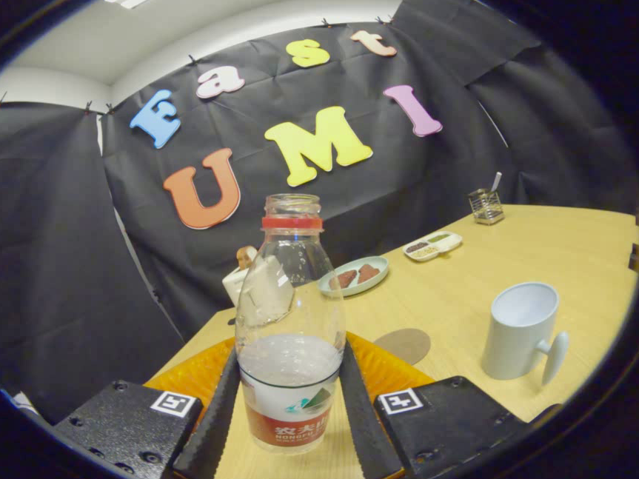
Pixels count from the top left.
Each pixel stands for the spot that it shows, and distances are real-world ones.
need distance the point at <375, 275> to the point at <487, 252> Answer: 10.8 inches
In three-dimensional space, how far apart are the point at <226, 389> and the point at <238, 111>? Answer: 41.8 inches
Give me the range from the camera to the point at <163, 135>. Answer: 32.5 inches
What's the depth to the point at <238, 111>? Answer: 32.9 inches
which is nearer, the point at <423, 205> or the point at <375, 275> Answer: the point at <375, 275>
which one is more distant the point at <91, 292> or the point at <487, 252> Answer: the point at <91, 292>
